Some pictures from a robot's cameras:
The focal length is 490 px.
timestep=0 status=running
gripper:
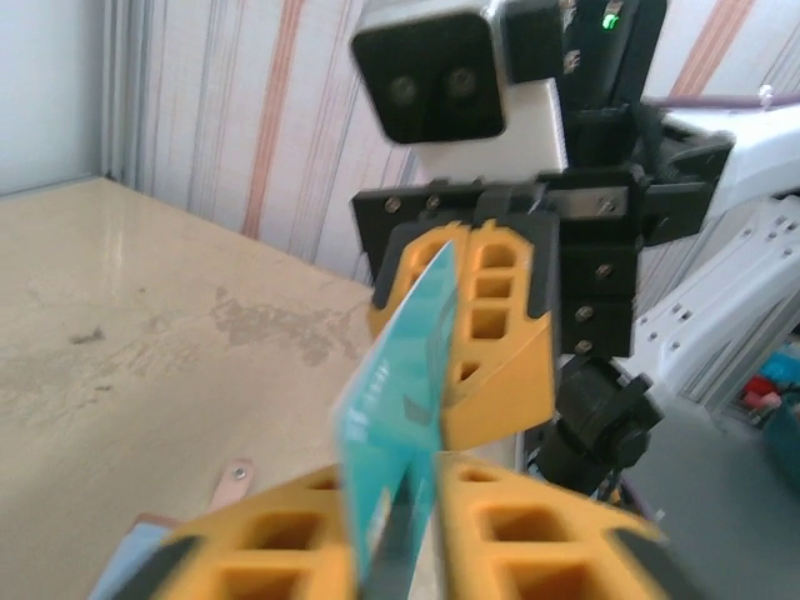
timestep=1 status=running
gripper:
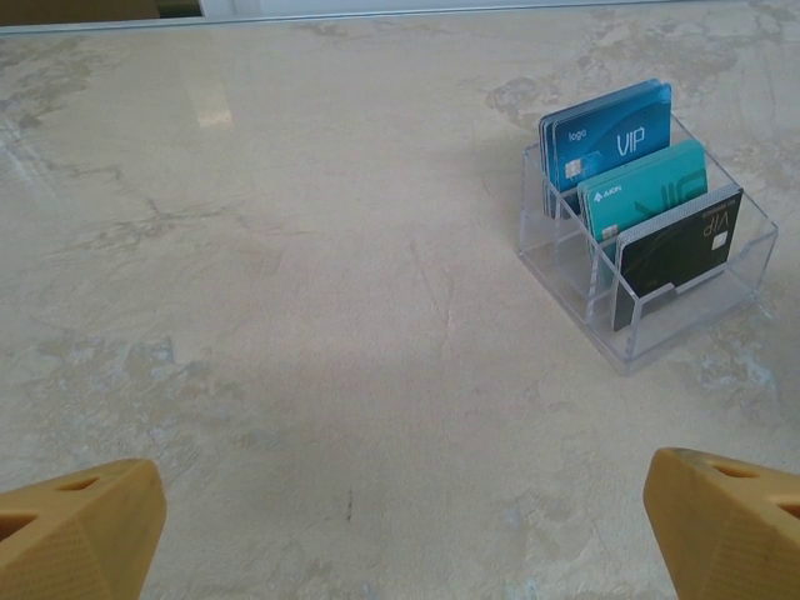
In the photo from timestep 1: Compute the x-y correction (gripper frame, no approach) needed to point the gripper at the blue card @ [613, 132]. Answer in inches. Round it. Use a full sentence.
Aiming the tool tip at the blue card @ [613, 132] without moving forward requires 5 inches right and 1 inch up.

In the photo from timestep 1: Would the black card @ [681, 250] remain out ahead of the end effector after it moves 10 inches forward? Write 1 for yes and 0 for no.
0

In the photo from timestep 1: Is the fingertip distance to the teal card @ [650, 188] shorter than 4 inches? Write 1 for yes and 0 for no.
0

